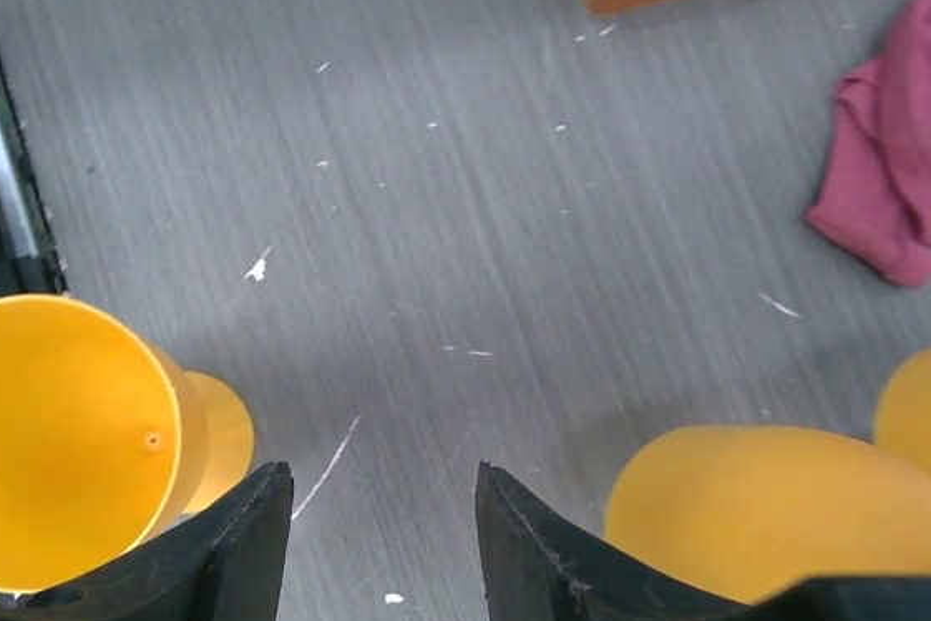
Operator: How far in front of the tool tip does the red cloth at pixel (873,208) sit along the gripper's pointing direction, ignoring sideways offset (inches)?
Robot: The gripper's remaining advance to be level with the red cloth at pixel (873,208) is 9.2 inches.
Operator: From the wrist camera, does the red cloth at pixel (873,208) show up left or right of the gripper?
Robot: For alignment with the red cloth at pixel (873,208), the direction of travel is right.
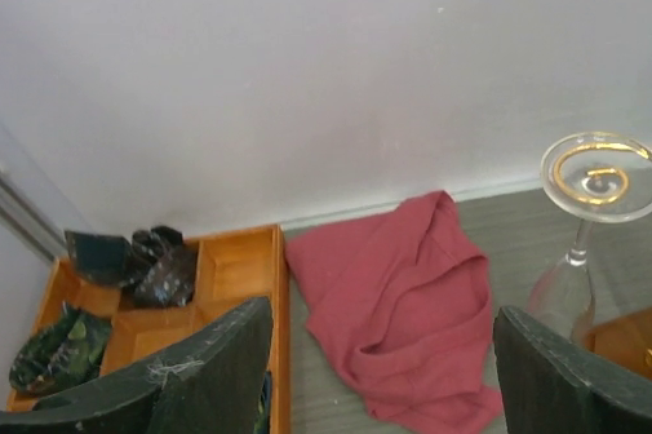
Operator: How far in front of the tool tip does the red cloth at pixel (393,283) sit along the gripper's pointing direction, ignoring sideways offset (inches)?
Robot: The gripper's remaining advance to be level with the red cloth at pixel (393,283) is 9.0 inches.
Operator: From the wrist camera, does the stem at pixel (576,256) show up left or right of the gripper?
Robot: For alignment with the stem at pixel (576,256), the direction of travel is right.
